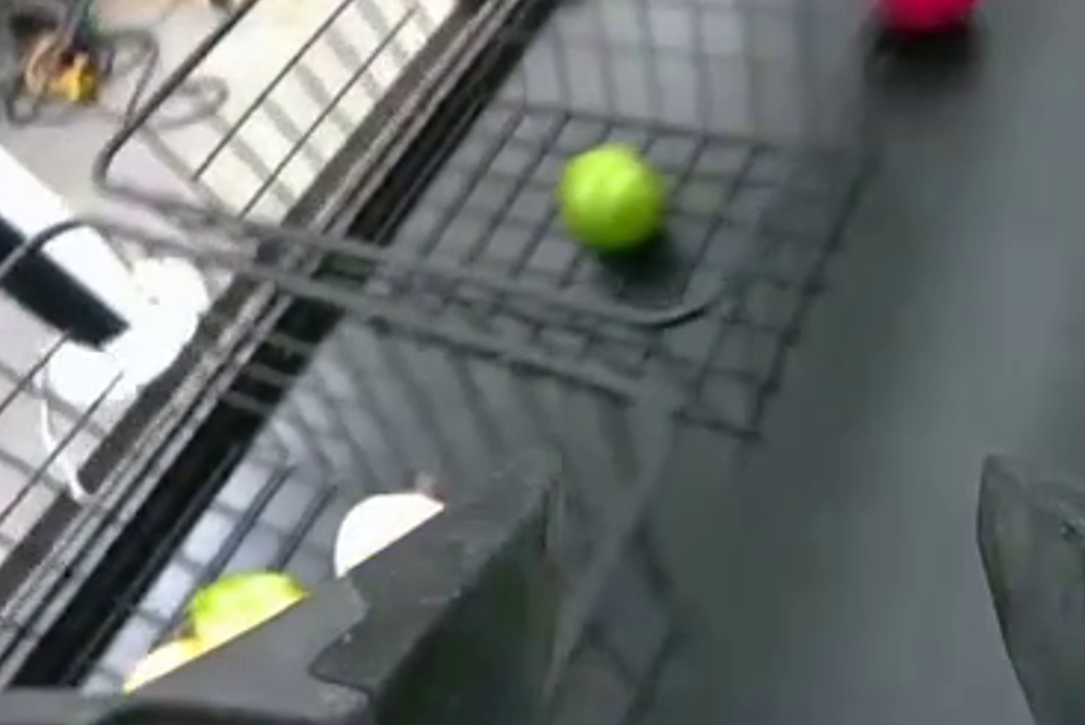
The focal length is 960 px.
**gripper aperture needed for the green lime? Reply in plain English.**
Side to side, the width of the green lime is about 4.6 cm.

